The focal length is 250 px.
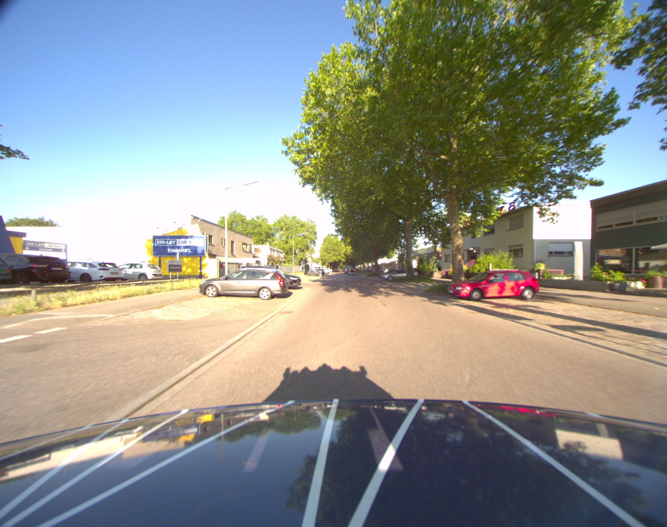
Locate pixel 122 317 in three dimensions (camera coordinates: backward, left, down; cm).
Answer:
(-803, 673, 174)

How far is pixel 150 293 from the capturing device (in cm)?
1287

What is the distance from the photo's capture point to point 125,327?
7.01 metres

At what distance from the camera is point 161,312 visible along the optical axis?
29.8 ft

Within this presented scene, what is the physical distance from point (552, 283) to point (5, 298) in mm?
28953

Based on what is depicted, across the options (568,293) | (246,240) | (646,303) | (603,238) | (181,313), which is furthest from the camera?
(246,240)

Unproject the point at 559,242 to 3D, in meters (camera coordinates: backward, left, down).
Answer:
(-25.46, -23.00, -2.13)

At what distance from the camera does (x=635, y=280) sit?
1388cm

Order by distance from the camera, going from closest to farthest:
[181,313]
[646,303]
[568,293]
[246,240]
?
[181,313] < [646,303] < [568,293] < [246,240]

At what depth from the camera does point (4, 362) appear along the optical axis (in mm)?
4439

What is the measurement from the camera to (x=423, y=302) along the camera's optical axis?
38.8 feet

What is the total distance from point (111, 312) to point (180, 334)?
176 inches

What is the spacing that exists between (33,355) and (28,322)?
375 cm

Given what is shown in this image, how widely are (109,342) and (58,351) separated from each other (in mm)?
750

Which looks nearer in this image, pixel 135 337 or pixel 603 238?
pixel 135 337

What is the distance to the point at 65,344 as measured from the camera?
5.46 m

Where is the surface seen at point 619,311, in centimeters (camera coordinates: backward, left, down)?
(-858, -996, 167)

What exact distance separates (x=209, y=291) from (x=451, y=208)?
46.3 ft

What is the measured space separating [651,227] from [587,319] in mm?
15176

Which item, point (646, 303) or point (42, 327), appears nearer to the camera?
point (42, 327)

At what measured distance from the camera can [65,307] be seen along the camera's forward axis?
29.5 ft

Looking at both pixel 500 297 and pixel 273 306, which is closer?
pixel 273 306

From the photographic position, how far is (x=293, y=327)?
7.49 meters
